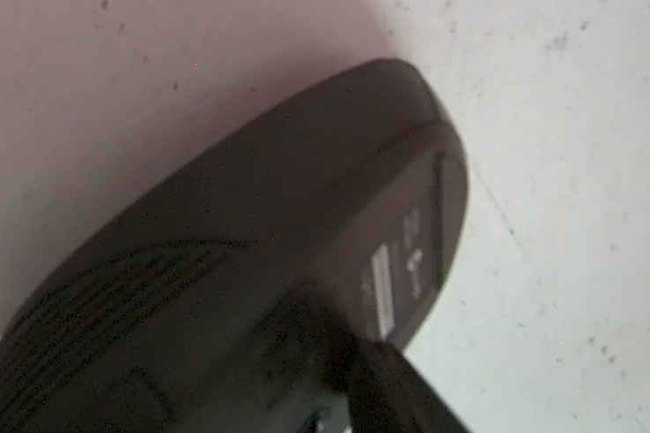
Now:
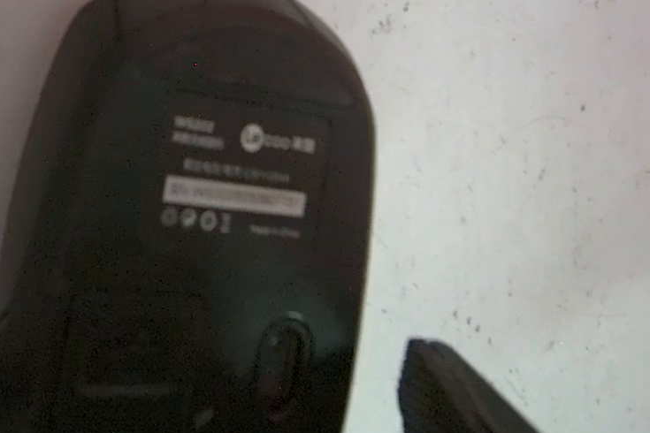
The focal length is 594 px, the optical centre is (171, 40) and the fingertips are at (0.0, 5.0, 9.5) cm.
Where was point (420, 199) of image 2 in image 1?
[572, 220]
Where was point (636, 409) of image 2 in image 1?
out of view
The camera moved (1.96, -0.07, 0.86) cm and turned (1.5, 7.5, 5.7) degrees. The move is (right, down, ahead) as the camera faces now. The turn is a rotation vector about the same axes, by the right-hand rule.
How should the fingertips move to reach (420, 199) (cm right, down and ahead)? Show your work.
Match in image 1: (572, 220)
Lens distortion: small
Without the rotation = (572, 220) rotated by (-1.5, -7.5, -5.7) degrees = (485, 188)
Parallax in x = 485 - 420 = 65 px
Pixels from centre = 485 - 171 = 314 px
Depth = (focal length * move right - pixels from centre * move ahead) / parallax = (594 * 1.96 - 314 * 0.86) / 65 = (1164.24 - 270.04) / 65 = 894.2 / 65 = 13.8 cm
Right of the camera: about 5.8 cm
Down from the camera: about 3.4 cm
From the fingertips = (right, down, depth) - fingertips = (5.8, 3.4, 13.8) - (0.0, 5.0, 9.5) = (5.8, -1.6, 4.3) cm
Is that point where the fingertips would close? no
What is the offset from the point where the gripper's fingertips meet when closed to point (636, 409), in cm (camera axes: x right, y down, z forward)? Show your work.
Match in image 1: out of view, so can't triangulate
Estimated depth: about 20.2 cm
Right of the camera: about 15.9 cm
Down from the camera: about 11.8 cm
From the fingertips = (right, down, depth) - fingertips = (15.9, 11.8, 20.2) - (0.0, 5.0, 9.5) = (15.9, 6.8, 10.7) cm
Is that point where the fingertips would close? no
